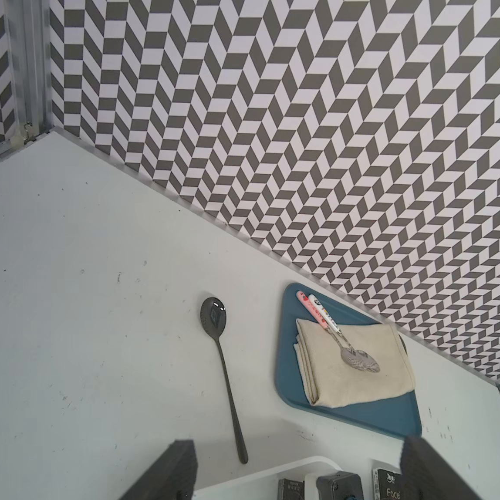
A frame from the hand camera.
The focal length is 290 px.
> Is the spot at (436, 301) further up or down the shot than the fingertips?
up
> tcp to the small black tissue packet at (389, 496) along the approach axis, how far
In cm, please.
18.0 cm
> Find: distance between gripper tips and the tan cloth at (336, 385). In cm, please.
41.1 cm
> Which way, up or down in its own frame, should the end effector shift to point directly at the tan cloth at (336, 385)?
down
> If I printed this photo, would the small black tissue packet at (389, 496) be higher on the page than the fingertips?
no
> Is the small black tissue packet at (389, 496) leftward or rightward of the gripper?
right
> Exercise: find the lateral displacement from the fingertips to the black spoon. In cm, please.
9.9 cm left
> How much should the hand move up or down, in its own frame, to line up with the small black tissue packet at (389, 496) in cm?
37.3 cm down
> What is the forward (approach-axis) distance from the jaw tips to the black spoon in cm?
30.1 cm
